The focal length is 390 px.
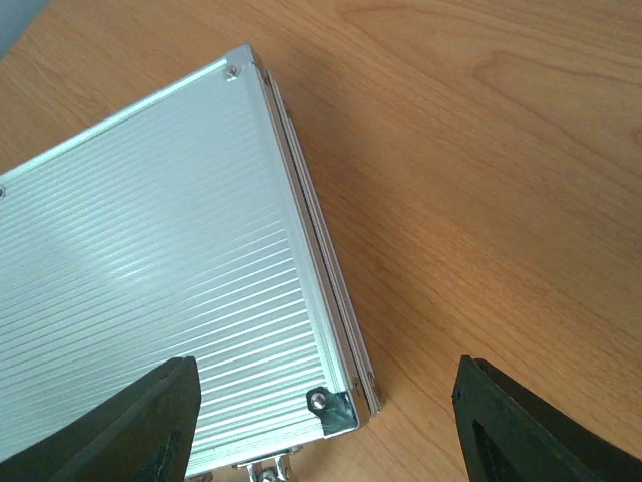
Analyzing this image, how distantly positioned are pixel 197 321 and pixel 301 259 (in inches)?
2.29

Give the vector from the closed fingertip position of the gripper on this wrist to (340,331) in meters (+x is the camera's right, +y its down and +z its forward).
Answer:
(0.007, 0.006, 0.078)

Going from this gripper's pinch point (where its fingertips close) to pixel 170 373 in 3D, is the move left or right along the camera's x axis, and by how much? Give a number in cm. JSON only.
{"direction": "left", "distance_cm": 3.3}

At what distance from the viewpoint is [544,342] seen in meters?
0.19

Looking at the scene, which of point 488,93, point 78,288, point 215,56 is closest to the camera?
point 78,288

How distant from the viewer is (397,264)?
225mm

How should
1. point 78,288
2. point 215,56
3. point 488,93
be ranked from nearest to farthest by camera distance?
point 78,288 → point 488,93 → point 215,56

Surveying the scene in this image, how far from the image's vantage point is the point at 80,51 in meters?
0.37

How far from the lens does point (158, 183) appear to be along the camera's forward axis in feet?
0.69

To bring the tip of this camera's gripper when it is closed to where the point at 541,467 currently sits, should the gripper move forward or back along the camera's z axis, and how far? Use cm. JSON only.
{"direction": "back", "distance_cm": 3.7}

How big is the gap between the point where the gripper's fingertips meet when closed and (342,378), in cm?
6.7

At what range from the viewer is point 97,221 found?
0.22 metres

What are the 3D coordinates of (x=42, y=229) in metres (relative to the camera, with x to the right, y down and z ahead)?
(-0.166, -0.006, 0.231)

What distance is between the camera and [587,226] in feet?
0.65

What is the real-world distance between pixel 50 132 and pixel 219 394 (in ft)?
1.03

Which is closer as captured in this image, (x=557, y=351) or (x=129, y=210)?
(x=557, y=351)

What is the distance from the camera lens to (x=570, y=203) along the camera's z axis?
8.04 inches

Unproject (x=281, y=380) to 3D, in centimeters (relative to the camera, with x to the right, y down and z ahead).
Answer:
(-1.7, 5.9, 16.5)

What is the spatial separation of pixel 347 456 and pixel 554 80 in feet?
0.78

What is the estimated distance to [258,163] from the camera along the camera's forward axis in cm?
19.6

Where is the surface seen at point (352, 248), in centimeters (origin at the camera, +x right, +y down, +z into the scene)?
(1.8, 0.5, 23.6)

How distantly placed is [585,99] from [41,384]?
33.0 cm

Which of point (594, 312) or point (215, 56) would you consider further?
point (215, 56)

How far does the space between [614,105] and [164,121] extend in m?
0.25

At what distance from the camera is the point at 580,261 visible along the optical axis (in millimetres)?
196

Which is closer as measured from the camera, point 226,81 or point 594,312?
point 594,312

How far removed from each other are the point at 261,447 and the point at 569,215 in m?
0.19
